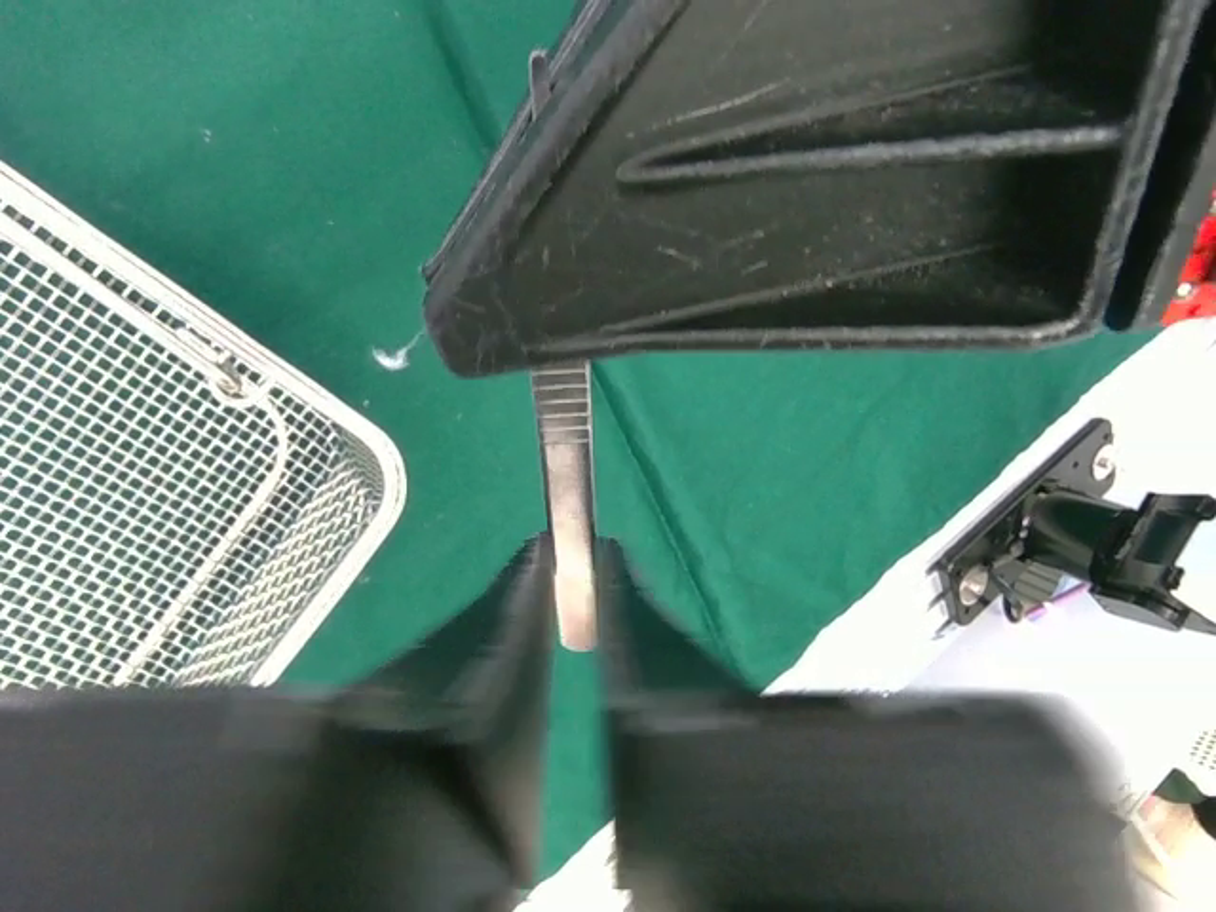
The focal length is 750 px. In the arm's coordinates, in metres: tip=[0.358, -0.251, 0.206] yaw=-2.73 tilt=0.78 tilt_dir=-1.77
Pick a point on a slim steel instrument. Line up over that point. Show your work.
Slim steel instrument: at (565, 475)
Going straight down, the gripper lands at: (375, 399)
Error right in the image ~ -0.011 m, ignoring height (the point only appears right of the landing spot because of the viewpoint)
Error up in the image ~ 0.021 m, ignoring height (the point only appears below the landing spot because of the viewpoint)
Image right, in the arm's axes = (cos(yaw), sin(yaw)) = (cos(-2.73), sin(-2.73)) = (-0.916, -0.400)
Image up, in the arm's axes = (-sin(yaw), cos(yaw)) = (0.400, -0.916)
Move = error right * image right + error up * image up = -0.011 * (-0.916, -0.400) + 0.021 * (0.400, -0.916) = (0.018, -0.015) m
New position = tip + move = (0.358, -0.251) + (0.018, -0.015) = (0.376, -0.266) m
Length of the move = sqrt(0.018**2 + (-0.015)**2) = 0.023 m
Lined up already (within 0.02 m)? 0.023 >= 0.02, so no
